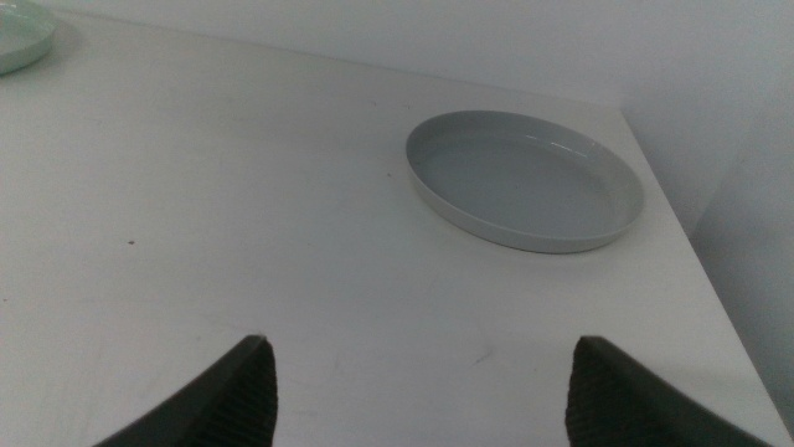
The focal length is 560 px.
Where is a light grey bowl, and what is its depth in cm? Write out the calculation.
Pixel: (516, 178)
Opposite edges: (406, 153), (639, 211)
Span in pixels = √((639 - 406)² + (211 - 153)²) = 240 px
Physical span ≈ 18.0 cm
Depth = focal length × physical span / span in pixels = 560 × 18.0 / 240 = 42.0 cm
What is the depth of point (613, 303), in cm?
34.4
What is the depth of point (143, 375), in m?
0.258
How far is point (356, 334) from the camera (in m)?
0.296
